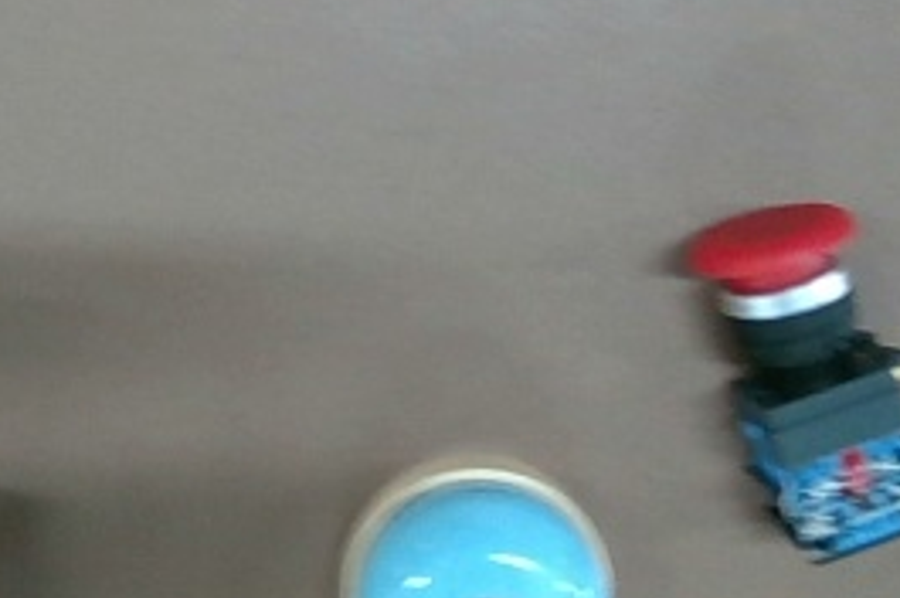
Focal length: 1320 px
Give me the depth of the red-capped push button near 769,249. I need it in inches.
Somewhere near 11.6 inches.
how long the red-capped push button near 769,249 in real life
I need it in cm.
Around 3.7 centimetres long.
